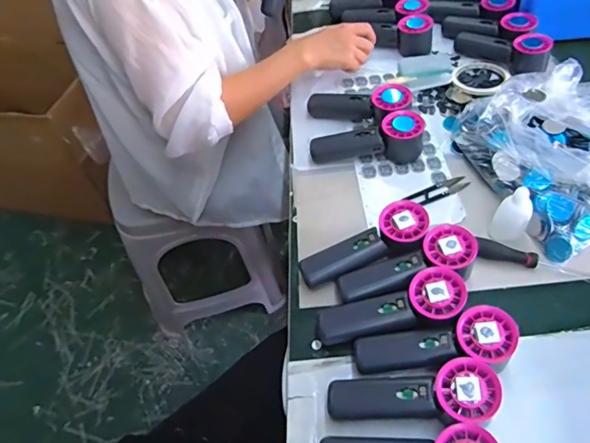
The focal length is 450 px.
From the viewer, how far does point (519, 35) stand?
695 mm

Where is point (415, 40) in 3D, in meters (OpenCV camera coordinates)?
(0.209, -0.312, 0.759)

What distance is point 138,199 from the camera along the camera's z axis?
3.037 feet

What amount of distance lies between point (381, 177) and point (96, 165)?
1.027m

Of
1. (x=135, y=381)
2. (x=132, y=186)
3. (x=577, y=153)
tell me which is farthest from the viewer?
(x=135, y=381)

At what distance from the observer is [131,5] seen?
54.9 cm

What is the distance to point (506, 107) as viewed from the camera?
22.73 inches

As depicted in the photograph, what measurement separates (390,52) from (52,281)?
47.92 inches

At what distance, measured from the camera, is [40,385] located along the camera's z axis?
1273 mm

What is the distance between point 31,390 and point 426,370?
1204 mm

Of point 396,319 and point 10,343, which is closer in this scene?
point 396,319

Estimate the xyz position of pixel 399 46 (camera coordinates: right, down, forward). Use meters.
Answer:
(0.185, -0.306, 0.771)

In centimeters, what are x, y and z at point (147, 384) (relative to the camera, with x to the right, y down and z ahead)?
(-38.0, 42.7, 124.8)

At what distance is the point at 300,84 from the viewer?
75.8cm

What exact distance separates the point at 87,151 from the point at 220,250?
46.6 centimetres

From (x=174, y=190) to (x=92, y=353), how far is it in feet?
2.327

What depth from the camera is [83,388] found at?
1.256 m

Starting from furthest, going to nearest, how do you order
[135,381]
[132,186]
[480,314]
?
[135,381] > [132,186] > [480,314]

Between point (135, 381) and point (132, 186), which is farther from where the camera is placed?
point (135, 381)

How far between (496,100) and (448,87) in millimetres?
138

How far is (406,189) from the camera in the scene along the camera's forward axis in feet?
1.967

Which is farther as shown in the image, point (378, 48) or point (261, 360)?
point (378, 48)

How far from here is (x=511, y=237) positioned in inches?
20.43
